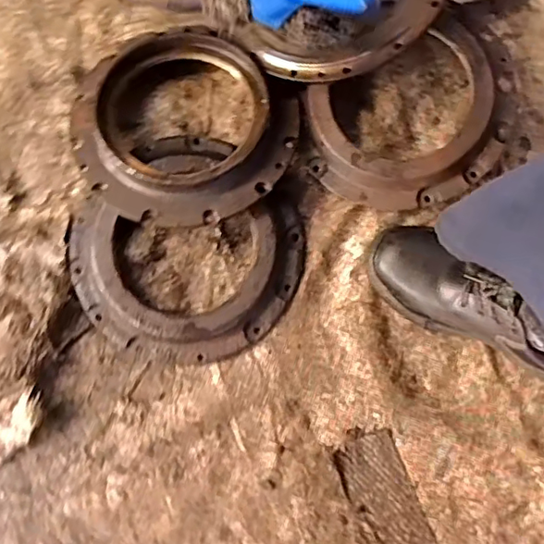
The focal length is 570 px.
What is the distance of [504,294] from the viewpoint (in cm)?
53.5

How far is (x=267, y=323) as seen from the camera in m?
0.612

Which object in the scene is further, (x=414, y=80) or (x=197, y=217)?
(x=414, y=80)

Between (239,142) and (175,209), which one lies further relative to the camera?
(239,142)

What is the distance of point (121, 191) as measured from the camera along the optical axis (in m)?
0.584

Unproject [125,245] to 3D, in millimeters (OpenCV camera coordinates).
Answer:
(-161, -29, 614)

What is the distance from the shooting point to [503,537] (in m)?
0.595

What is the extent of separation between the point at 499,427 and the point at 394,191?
0.869ft

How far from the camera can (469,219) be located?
1.421ft

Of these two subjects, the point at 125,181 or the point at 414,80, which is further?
the point at 414,80

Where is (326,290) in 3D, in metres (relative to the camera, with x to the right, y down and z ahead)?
(0.059, 0.019, 0.623)

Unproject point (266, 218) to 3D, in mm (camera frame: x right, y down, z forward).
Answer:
(-6, -58, 605)

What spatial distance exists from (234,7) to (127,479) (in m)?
0.469

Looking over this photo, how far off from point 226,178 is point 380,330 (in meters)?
0.233

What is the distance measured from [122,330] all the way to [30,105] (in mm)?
283

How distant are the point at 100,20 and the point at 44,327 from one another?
1.183 ft

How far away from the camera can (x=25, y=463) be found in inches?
23.07

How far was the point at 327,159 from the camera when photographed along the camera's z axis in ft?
2.046

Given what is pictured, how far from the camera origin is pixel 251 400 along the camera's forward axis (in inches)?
23.74

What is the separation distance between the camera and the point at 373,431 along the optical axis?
0.603 m

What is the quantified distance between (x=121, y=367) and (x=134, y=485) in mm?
118
